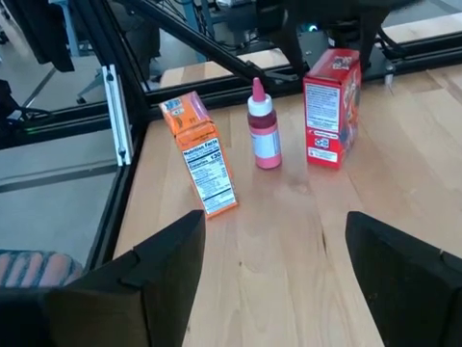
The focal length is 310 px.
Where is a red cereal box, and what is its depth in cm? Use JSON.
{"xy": [330, 96], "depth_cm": 32.0}
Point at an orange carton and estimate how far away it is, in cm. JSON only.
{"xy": [199, 153], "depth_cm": 30.3}
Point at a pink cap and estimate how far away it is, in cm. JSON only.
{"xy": [259, 91], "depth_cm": 34.5}
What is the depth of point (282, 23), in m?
0.293
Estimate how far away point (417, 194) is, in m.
0.343
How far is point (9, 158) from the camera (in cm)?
204.1
